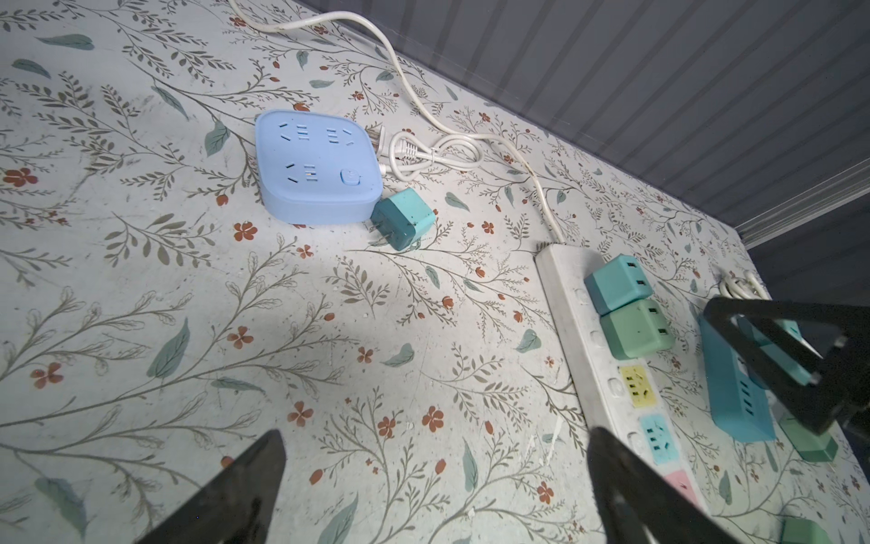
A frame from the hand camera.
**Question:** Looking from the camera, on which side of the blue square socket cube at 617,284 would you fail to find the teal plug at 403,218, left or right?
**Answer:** right

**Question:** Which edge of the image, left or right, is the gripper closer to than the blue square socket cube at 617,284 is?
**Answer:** left

